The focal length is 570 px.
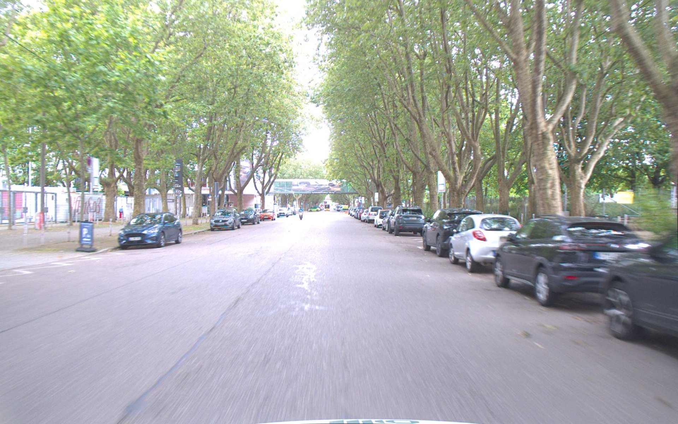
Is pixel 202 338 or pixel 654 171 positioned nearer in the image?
pixel 202 338

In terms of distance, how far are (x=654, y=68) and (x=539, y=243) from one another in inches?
172

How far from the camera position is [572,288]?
923 centimetres

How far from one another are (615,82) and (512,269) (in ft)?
83.4

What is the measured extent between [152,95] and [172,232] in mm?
5797

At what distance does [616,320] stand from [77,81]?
2114 cm

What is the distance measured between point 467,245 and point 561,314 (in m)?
7.07

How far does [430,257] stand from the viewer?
19.7m

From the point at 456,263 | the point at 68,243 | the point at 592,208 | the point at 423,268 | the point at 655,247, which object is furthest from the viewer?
the point at 592,208

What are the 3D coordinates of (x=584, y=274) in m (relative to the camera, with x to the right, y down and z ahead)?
(3.63, 0.95, 8.63)

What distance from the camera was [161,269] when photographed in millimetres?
14902

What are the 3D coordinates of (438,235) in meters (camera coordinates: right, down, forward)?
(3.39, 0.92, 20.63)

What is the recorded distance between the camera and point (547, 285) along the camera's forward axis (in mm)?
9856

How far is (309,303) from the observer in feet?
31.0

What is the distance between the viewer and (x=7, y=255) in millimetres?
20854

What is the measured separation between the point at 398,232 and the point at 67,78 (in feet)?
62.1

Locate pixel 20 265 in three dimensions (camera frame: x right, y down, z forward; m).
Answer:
(-9.98, 1.68, 17.55)

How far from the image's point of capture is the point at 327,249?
71.9 ft

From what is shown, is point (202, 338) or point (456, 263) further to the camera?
point (456, 263)

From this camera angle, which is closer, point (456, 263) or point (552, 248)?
point (552, 248)

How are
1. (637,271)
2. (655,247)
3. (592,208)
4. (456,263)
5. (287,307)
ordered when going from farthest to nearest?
(592,208) → (456,263) → (287,307) → (637,271) → (655,247)

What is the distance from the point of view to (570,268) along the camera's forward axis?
9.00 metres

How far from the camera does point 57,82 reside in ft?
81.6
